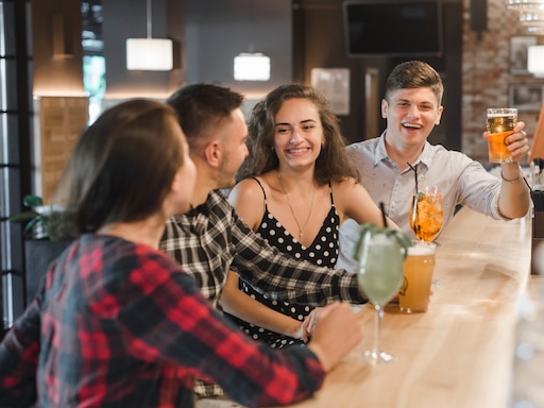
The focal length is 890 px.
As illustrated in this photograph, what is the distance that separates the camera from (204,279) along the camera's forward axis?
218 cm

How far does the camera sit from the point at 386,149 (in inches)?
140

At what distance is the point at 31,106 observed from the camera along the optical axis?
6.41m

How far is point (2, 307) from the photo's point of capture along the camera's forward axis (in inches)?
251

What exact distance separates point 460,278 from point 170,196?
4.09ft

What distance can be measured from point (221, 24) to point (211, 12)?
194mm

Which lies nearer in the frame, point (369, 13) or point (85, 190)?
point (85, 190)

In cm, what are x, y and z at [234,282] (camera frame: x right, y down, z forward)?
(-11, 23, 261)

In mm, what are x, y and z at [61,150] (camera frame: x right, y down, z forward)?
(-1566, -399, 6674)

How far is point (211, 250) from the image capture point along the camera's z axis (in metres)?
2.23

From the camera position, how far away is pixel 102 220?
1.54m

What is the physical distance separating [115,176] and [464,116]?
32.8 feet

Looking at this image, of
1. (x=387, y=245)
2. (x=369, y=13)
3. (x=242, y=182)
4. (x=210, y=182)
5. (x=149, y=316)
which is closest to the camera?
(x=149, y=316)

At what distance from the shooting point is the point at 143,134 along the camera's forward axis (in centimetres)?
151

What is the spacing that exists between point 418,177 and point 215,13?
24.2 ft

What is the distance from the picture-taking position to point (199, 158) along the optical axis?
215 centimetres

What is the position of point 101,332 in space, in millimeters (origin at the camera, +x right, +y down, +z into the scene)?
(-269, 202, 1414)

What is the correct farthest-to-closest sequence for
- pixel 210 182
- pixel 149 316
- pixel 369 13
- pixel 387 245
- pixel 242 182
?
pixel 369 13, pixel 242 182, pixel 210 182, pixel 387 245, pixel 149 316

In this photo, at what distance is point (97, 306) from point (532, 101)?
1022cm

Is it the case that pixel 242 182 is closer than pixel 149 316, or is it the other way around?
pixel 149 316

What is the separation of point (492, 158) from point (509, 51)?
28.0 feet

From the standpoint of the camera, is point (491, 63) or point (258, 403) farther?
point (491, 63)

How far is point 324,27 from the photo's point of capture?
10.5 meters
